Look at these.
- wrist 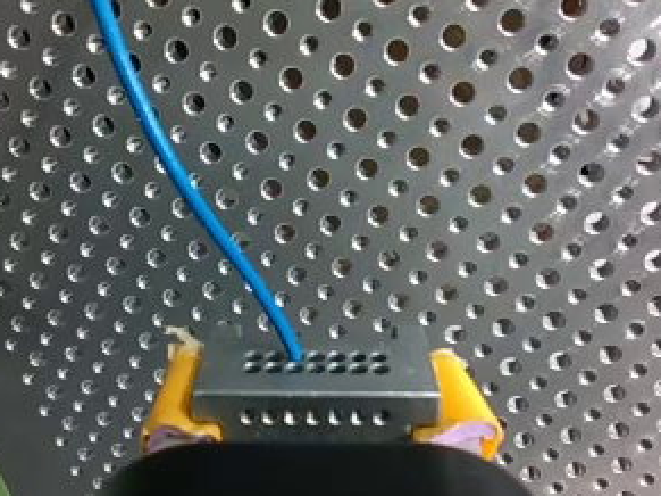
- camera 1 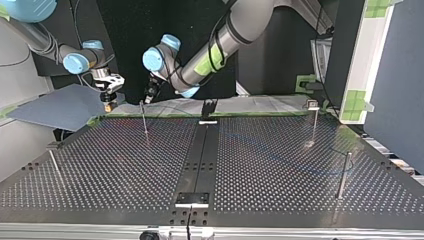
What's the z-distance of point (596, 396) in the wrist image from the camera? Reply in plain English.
Point (596, 396) in the wrist image lies at roughly 29.8 cm from the camera.
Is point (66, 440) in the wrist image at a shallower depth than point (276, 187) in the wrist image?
No.
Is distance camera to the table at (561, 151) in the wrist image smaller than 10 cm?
No.
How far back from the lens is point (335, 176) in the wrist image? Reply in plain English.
The estimated depth of point (335, 176) in the wrist image from the camera is 27.2 cm.
